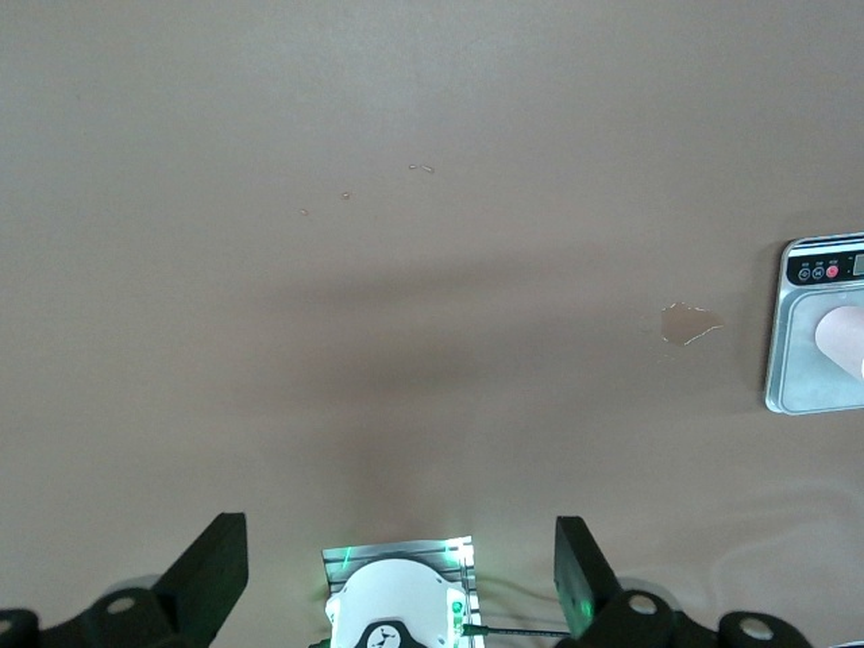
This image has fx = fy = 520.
**Question:** Distance, the scale at (x=817, y=340) to the spill at (x=685, y=324)? No need to be exact. Reply in plain English.
**Answer:** That's roughly 131 millimeters.

**Question:** Tell me if the spill at (x=685, y=324) is wider than 120 millimeters.
**Answer:** No

